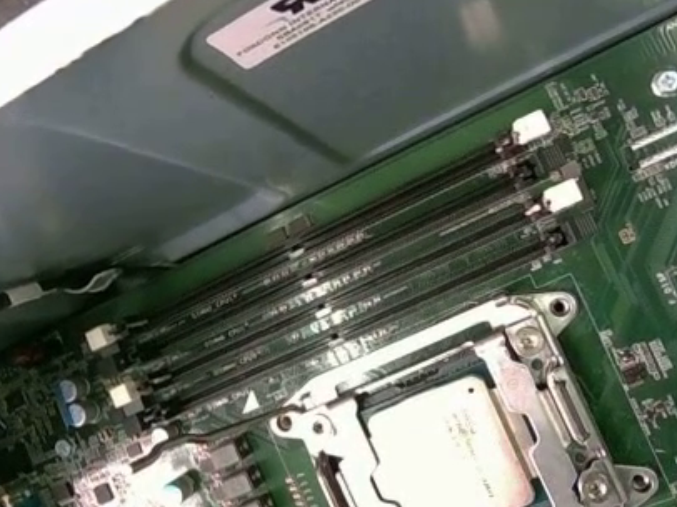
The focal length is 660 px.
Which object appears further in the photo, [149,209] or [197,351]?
[197,351]

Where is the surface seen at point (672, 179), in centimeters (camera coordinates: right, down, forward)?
(9.3, -2.1, 18.4)

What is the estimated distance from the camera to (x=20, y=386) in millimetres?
235

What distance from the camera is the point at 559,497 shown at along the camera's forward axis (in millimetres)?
183

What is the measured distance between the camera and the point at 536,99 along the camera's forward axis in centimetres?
19.3

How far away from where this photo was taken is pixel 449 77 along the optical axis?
0.528ft

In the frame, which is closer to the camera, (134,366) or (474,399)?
(474,399)

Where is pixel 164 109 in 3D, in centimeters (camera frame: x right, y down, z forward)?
(-2.9, -2.4, 11.0)

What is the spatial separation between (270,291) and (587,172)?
10.2cm

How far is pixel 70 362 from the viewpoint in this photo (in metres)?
0.230

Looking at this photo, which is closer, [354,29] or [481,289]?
[354,29]

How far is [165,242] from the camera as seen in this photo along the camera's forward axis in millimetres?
209

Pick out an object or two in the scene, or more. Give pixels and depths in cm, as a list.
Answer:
- cpu cover (542, 376): 18.9 cm

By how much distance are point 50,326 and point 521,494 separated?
0.166 metres

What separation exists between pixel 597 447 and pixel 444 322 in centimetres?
5.5

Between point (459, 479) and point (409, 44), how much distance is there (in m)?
0.125

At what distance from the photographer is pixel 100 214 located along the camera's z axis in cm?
15.0

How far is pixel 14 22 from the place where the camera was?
64 mm
